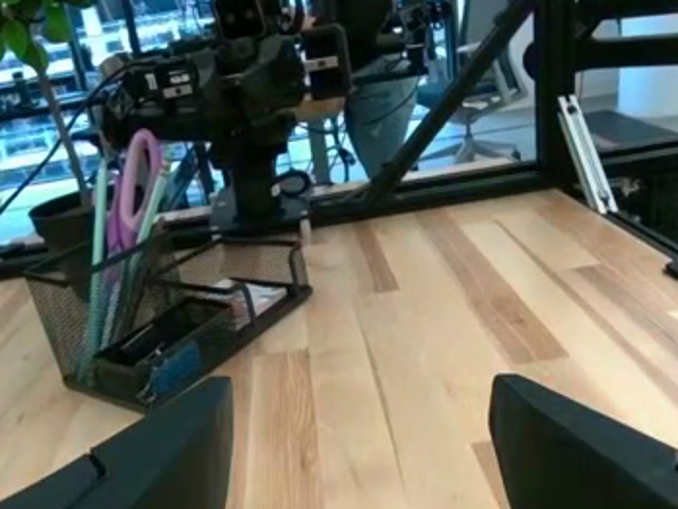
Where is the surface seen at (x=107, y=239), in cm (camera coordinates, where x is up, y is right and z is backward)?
(1.1, -18.1, -48.7)

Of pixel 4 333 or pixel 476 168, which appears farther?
pixel 476 168

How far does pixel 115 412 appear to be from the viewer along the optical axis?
43.9cm

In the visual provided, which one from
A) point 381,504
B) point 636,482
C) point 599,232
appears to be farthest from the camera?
point 599,232

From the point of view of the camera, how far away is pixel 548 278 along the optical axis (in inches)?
21.71

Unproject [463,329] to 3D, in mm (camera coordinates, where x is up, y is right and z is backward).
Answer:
(-58, 95, -486)

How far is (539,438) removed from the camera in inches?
3.45

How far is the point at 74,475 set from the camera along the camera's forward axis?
67mm

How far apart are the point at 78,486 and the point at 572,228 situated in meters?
0.647

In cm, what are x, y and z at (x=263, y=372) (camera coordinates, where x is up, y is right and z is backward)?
(-8.9, -5.7, -46.9)

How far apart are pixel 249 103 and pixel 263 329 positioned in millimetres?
193

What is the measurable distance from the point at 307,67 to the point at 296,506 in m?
0.405

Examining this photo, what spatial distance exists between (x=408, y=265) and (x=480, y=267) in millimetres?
70

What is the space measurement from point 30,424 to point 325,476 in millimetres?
236

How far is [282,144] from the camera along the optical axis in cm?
74.6

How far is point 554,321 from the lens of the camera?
481 mm

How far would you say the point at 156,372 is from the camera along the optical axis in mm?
441

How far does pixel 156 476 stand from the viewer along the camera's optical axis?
67mm

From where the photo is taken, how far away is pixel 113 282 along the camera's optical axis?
1.463ft

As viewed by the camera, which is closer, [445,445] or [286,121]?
[445,445]

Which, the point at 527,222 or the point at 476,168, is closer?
the point at 527,222

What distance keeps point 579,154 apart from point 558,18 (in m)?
0.149

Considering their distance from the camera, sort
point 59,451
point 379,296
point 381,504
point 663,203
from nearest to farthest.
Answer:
point 381,504 < point 59,451 < point 379,296 < point 663,203
